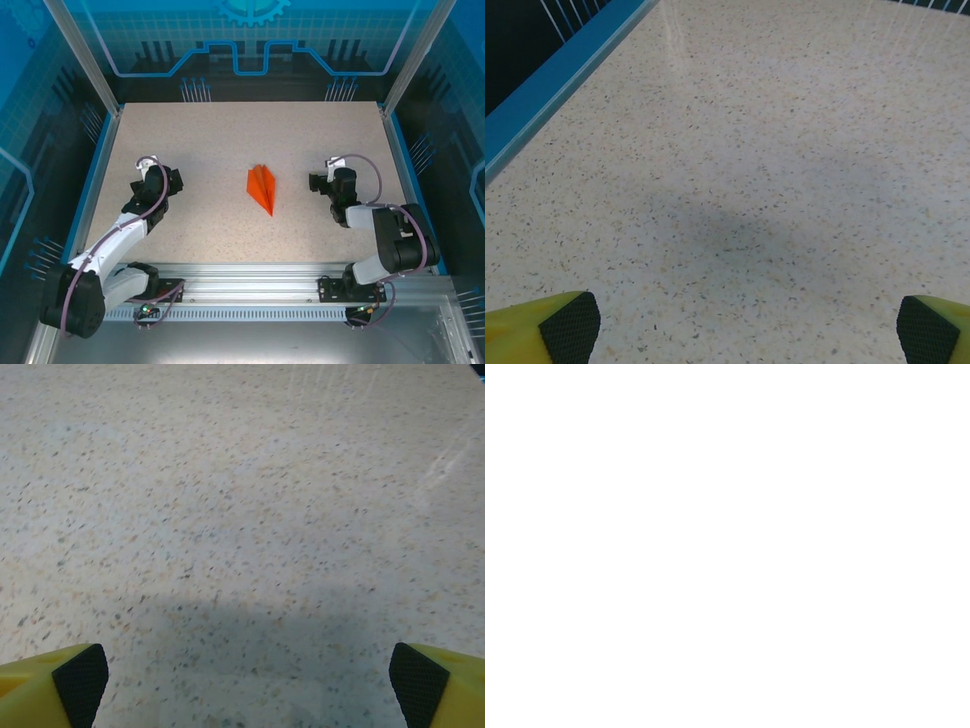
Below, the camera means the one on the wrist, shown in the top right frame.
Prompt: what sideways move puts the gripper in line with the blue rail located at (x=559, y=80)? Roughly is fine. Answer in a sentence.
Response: Compared with the fingertips, the blue rail located at (x=559, y=80) sits off to the side by 8 inches left.

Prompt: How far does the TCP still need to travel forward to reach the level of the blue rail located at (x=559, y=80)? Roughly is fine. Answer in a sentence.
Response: Moving straight along its axis, the tool tip reaches the level of the blue rail located at (x=559, y=80) after 11 inches.

